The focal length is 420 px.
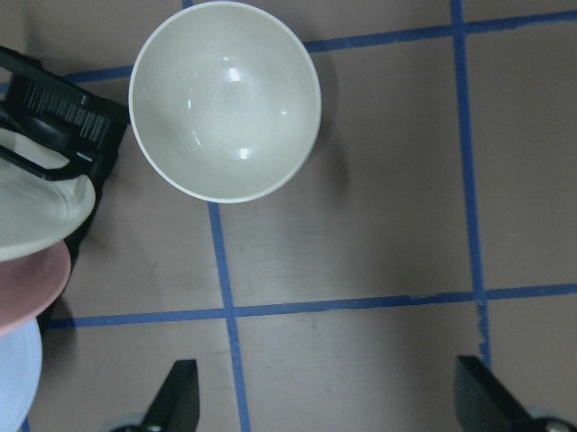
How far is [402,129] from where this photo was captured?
0.38m

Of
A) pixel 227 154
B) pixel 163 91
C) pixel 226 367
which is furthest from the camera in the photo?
pixel 226 367

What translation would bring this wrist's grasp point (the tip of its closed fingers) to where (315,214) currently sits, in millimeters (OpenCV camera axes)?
(11, -60, 238)

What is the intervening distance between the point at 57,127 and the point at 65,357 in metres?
0.24

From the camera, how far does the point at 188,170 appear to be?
0.36 meters

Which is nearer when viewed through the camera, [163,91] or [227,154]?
[163,91]

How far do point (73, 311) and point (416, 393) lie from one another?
355 millimetres

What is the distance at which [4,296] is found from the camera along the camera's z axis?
323 millimetres

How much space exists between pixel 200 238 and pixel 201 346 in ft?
0.36

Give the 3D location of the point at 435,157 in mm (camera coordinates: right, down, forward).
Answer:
(132, -55, 382)

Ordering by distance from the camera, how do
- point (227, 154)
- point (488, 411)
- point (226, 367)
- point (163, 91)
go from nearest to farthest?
1. point (488, 411)
2. point (163, 91)
3. point (227, 154)
4. point (226, 367)

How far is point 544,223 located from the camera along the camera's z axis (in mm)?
381

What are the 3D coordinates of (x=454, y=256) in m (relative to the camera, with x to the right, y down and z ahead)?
(0.153, 0.036, 0.391)

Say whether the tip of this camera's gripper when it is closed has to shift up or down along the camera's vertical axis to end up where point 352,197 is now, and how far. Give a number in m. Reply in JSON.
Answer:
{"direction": "up", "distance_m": 0.076}

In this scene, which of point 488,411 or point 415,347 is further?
point 415,347

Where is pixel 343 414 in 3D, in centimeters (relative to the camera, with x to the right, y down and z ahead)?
(5.2, 19.7, 41.8)

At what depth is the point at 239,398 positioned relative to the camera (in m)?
0.42

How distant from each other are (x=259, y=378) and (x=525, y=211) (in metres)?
0.30

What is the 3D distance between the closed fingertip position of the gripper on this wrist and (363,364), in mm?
272

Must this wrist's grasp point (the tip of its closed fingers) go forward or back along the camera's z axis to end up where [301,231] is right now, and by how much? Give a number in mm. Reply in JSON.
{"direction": "forward", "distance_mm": 241}

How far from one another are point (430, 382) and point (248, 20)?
36.6 centimetres

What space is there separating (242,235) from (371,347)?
0.550 feet

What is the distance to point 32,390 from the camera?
37.8cm

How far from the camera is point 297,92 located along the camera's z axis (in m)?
0.37

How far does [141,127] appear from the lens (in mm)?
339

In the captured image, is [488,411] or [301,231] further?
[301,231]

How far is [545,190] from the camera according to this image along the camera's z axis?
0.38 meters
